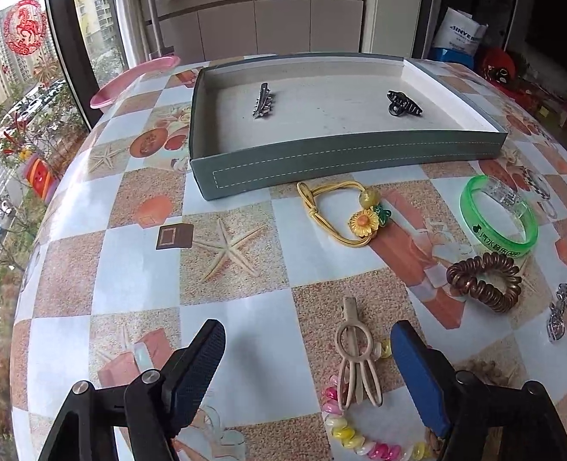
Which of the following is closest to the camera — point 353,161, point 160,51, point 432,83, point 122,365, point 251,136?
point 122,365

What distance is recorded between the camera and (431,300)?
12.8 cm

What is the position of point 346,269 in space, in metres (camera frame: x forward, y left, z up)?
(0.144, -0.035, -0.022)

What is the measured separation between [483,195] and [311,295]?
17.2cm

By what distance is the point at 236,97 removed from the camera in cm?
28.0

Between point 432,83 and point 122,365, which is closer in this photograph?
point 122,365

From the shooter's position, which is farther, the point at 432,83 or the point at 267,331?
the point at 432,83

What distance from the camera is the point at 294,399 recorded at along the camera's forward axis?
0.342 ft

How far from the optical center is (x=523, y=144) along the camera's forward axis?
23.6 cm

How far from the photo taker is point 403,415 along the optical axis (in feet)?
0.307

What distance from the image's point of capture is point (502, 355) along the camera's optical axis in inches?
3.98

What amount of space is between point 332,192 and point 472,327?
12.6 cm

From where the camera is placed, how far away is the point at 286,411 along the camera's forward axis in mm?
101

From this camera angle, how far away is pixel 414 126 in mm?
229

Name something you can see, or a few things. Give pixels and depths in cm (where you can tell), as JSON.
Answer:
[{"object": "silver hair clip", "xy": [263, 102], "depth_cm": 24.7}, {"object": "pastel bead bracelet", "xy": [371, 445]}, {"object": "beige hair clip", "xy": [357, 357], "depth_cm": 11.4}]

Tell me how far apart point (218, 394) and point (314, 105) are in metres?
0.260

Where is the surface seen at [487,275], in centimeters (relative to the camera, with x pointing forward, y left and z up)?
(13.2, -13.1, -2.7)

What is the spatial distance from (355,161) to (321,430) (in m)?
0.169
